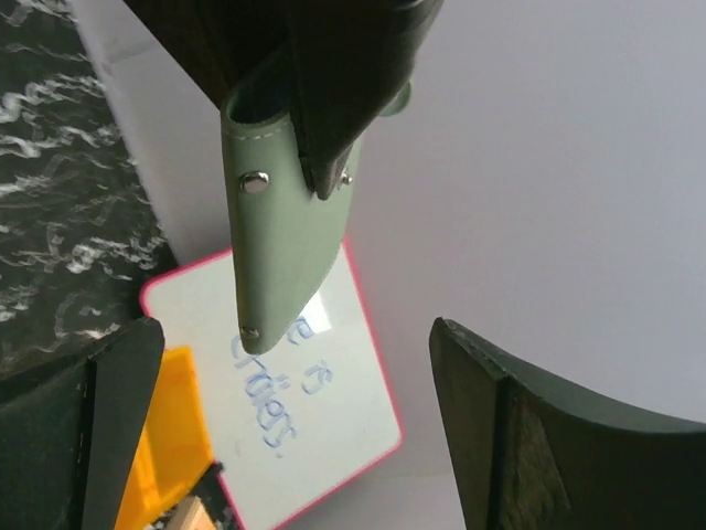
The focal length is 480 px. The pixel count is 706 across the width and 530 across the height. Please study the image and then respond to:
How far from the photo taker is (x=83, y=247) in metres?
0.525

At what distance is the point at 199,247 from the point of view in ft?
2.356

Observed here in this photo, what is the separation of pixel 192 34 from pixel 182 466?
0.572 m

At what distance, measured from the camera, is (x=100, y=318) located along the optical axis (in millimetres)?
528

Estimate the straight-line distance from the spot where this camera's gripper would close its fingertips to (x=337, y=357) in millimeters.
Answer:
592

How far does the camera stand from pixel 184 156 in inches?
26.51

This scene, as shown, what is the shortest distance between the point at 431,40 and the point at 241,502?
2.223ft

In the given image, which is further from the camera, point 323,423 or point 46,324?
point 323,423

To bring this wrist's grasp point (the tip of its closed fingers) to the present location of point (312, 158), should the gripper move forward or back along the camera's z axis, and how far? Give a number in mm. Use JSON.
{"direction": "back", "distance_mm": 37}

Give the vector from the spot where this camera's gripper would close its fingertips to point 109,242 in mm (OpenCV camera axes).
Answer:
(-283, -47, 423)

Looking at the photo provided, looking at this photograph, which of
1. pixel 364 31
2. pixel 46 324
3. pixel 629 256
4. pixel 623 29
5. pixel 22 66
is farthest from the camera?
pixel 629 256

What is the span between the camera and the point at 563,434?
0.072 meters

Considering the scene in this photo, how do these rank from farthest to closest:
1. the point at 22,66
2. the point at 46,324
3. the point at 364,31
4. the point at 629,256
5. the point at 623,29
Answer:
the point at 629,256
the point at 623,29
the point at 22,66
the point at 46,324
the point at 364,31

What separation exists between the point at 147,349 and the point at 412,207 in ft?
1.898

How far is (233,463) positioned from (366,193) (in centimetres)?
42.5

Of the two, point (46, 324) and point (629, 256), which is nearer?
point (46, 324)

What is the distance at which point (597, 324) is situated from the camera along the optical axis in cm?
72.2

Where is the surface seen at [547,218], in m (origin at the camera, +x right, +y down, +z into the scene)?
(0.264, -0.064, 0.672)

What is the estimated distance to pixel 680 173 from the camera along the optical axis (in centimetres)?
63.7

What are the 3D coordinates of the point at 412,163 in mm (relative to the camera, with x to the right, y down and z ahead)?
(79, -137, 660)

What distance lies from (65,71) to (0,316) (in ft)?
1.045

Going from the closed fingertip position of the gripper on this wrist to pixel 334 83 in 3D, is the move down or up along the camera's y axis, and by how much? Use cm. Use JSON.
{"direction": "up", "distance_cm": 5.0}

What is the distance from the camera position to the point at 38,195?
0.476 meters

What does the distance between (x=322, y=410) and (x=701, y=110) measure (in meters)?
0.631

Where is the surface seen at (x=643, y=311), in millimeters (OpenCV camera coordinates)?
(414, 67, 710)

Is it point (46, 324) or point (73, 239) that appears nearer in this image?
point (46, 324)

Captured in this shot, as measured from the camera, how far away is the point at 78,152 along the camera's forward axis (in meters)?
0.549
